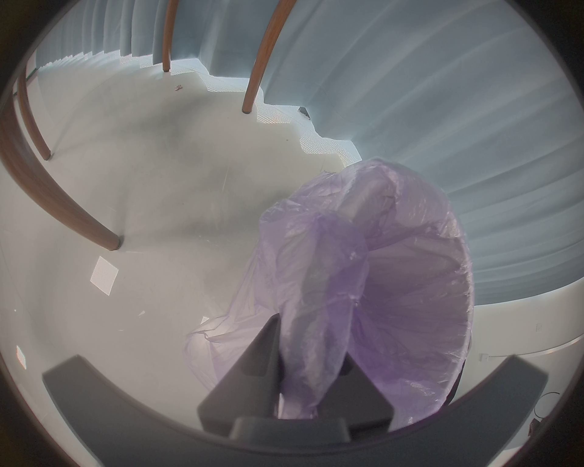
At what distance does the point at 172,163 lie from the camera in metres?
0.247

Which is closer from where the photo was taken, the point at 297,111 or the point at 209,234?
the point at 209,234

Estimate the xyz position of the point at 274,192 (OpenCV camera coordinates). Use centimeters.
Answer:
(-4.0, -9.2, 33.6)

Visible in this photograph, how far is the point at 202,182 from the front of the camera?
0.269 m

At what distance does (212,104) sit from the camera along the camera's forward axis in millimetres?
315

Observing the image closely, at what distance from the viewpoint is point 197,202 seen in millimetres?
258

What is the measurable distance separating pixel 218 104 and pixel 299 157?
0.270 meters

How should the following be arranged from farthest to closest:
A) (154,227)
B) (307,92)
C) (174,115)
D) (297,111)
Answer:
(297,111)
(307,92)
(174,115)
(154,227)

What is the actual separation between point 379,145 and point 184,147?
20.59 inches

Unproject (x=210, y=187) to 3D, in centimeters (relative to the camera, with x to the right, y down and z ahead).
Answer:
(-15.8, -9.0, 27.4)

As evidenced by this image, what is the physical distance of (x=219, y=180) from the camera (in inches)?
11.25

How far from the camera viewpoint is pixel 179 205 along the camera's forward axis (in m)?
0.242

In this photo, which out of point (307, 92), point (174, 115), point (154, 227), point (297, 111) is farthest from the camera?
point (297, 111)

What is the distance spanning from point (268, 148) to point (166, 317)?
0.410 metres

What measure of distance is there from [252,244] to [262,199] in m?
0.096

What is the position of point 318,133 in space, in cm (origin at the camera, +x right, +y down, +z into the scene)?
(7.4, -28.6, 39.6)

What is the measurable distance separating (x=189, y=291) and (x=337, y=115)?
50.6cm

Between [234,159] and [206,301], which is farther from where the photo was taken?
[234,159]

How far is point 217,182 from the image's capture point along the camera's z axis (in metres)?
0.283

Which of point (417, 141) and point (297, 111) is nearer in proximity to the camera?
point (417, 141)

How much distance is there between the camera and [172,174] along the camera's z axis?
0.244 m

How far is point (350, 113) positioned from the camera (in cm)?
33.4

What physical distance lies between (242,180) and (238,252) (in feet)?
0.483
